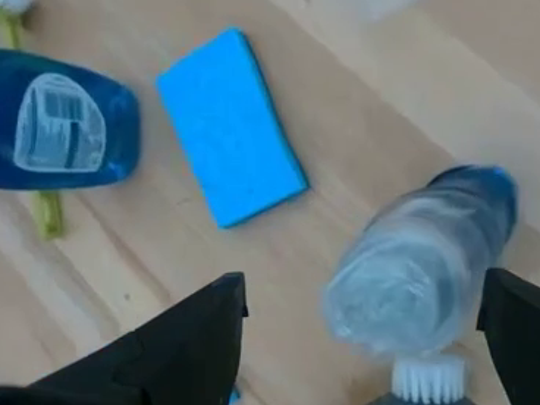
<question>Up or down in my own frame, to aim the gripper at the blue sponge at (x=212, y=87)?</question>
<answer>Up.</answer>
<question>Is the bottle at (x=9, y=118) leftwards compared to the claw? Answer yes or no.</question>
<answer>Yes.</answer>
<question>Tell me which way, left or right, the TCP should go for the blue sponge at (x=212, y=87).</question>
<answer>Left.</answer>
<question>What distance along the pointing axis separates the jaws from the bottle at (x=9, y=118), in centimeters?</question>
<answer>Around 14.1 cm.</answer>
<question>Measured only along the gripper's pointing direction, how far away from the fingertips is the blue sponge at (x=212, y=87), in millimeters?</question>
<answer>Around 191 mm.</answer>
